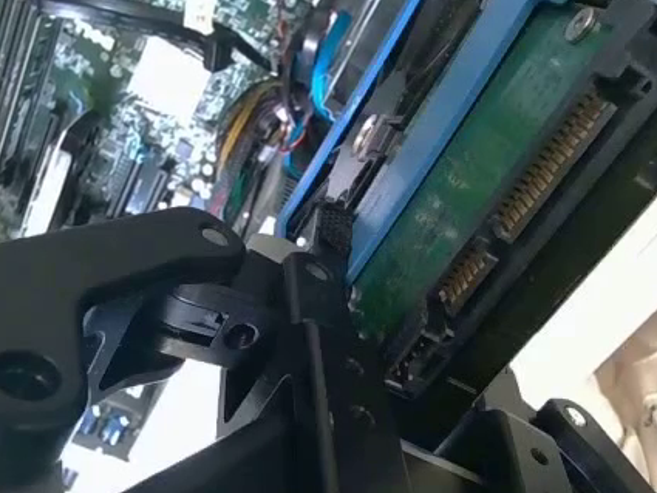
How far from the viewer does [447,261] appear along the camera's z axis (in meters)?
0.107

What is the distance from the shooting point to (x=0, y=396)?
61mm

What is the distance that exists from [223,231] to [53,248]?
33 millimetres

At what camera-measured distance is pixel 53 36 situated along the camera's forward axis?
40.8 centimetres

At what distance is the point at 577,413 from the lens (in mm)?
114

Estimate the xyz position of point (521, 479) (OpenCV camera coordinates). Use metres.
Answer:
(0.028, 0.034, 0.085)

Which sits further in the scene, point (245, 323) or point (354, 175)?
point (354, 175)

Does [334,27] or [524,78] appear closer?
[524,78]

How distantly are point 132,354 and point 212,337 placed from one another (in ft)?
0.045

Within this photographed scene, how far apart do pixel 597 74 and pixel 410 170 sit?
0.149ft

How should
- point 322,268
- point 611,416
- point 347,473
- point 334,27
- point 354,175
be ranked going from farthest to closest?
1. point 611,416
2. point 334,27
3. point 354,175
4. point 322,268
5. point 347,473

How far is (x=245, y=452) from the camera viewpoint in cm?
7.5

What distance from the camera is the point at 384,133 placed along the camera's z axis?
6.02 inches

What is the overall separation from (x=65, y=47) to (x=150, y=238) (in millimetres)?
373

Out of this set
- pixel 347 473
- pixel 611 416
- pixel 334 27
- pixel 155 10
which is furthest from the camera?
pixel 611 416

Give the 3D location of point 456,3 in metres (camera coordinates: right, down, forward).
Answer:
(0.030, -0.057, 0.146)

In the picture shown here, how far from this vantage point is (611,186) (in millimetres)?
90

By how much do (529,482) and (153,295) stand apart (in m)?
0.063

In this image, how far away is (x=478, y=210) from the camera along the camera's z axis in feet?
0.344

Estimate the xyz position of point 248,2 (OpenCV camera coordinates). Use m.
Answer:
(-0.051, -0.156, 0.402)

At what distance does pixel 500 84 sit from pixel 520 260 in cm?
3.6

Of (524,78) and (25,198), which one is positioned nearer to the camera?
(524,78)

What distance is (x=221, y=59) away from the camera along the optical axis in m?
0.250
